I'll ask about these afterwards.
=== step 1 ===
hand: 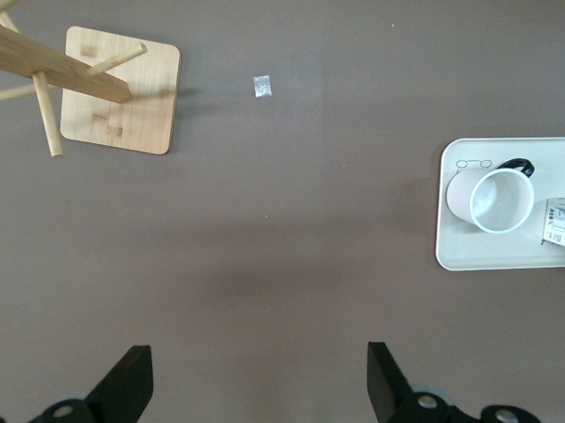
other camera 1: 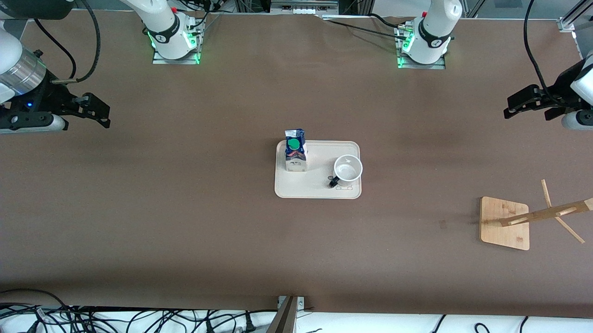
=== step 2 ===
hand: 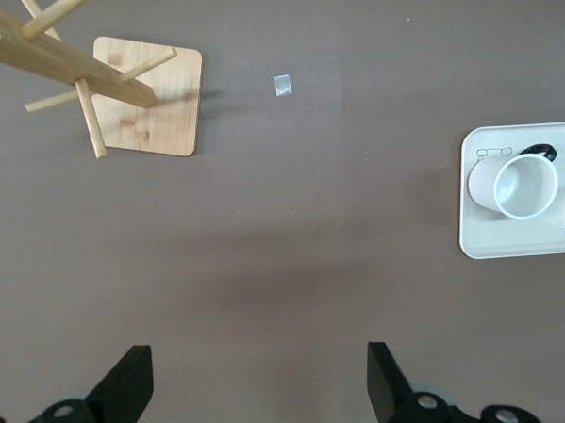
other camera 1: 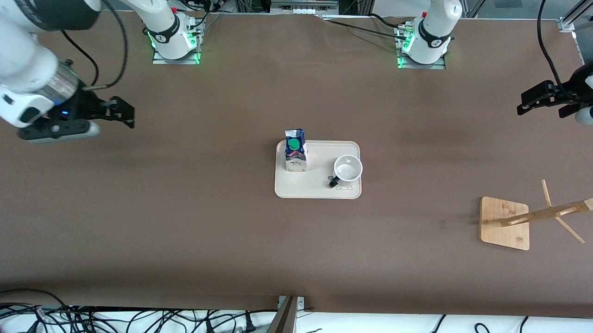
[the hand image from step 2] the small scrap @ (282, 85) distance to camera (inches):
22
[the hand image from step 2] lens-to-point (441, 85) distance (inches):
23
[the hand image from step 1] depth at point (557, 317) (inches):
25
